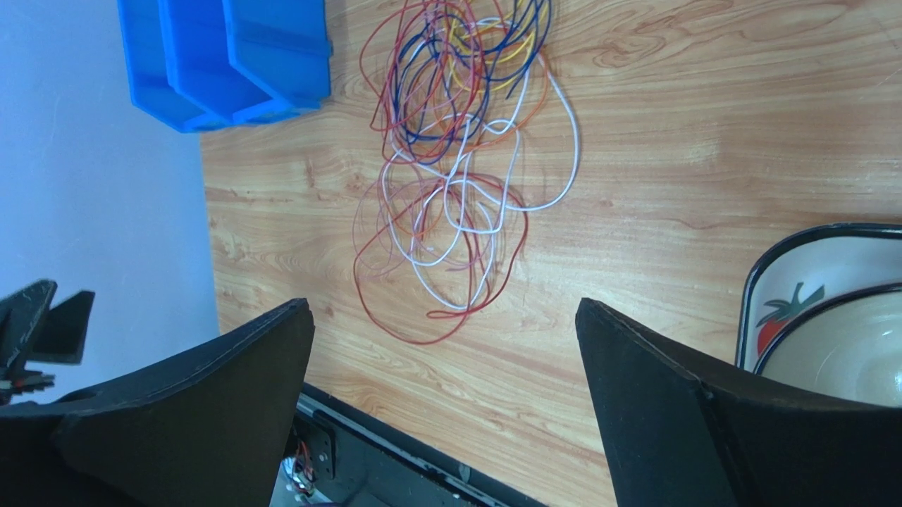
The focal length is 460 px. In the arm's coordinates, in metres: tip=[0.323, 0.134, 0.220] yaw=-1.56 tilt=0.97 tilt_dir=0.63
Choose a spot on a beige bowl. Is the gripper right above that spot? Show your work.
Beige bowl: pixel (831, 356)
Going straight down, the gripper lands at: (646, 243)
Offset right in the picture ≈ 0.100 m
Offset up in the picture ≈ -0.048 m
Picture right, in the arm's axes = (cos(yaw), sin(yaw)) = (cos(-1.56), sin(-1.56)) = (0.011, -1.000)
Picture up, in the arm's axes = (-sin(yaw), cos(yaw)) = (1.000, 0.011)
Move = offset right * picture right + offset up * picture up = 0.100 * (0.011, -1.000) + (-0.048) * (1.000, 0.011) = (-0.047, -0.101) m
New position = tip + move = (0.323, 0.134) + (-0.047, -0.101) = (0.276, 0.033) m
Length of the move = sqrt((-0.047)^2 + (-0.101)^2) = 0.111 m
Lined up (within 0.02 m)? 0.111 >= 0.02, so no
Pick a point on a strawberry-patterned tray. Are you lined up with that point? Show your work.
Strawberry-patterned tray: pixel (837, 259)
Going straight down, the gripper lands at: (646, 243)
Offset right in the picture ≈ 0.099 m
Offset up in the picture ≈ 0.000 m
Picture right, in the arm's axes = (cos(yaw), sin(yaw)) = (cos(-1.56), sin(-1.56)) = (0.011, -1.000)
Picture up, in the arm's axes = (-sin(yaw), cos(yaw)) = (1.000, 0.011)
Move = offset right * picture right + offset up * picture up = 0.099 * (0.011, -1.000) + 0.000 * (1.000, 0.011) = (0.001, -0.099) m
New position = tip + move = (0.323, 0.134) + (0.001, -0.099) = (0.324, 0.035) m
Length of the move = sqrt(0.001^2 + (-0.099)^2) = 0.099 m
Lined up (within 0.02 m)? 0.099 >= 0.02, so no
